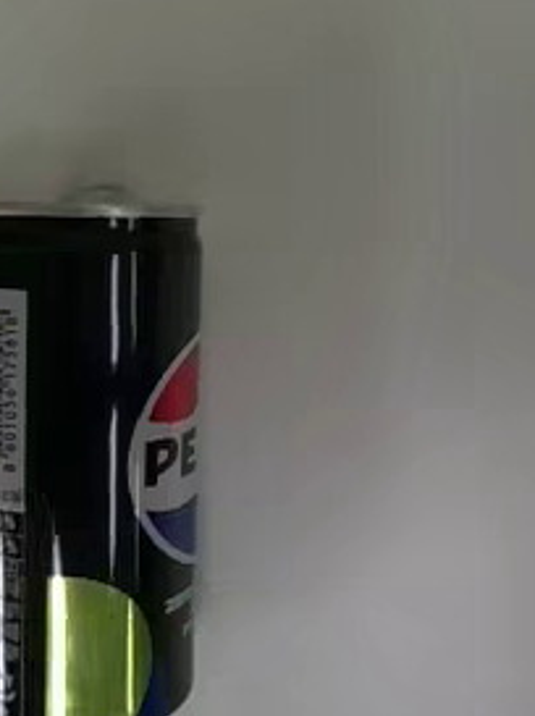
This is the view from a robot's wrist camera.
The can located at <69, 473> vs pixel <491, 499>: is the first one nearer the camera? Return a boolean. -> True
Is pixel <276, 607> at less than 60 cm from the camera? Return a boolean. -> True
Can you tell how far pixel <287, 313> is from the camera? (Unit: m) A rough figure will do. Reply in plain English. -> Pixel <287, 313> appears at a camera distance of 0.24 m.
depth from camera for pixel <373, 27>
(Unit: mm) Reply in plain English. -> Pixel <373, 27> has a depth from the camera of 224 mm.
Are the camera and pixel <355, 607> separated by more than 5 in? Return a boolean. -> True
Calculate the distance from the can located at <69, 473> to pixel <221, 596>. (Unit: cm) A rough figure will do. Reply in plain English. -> Pixel <221, 596> lies at a distance from the can located at <69, 473> of about 7 cm.
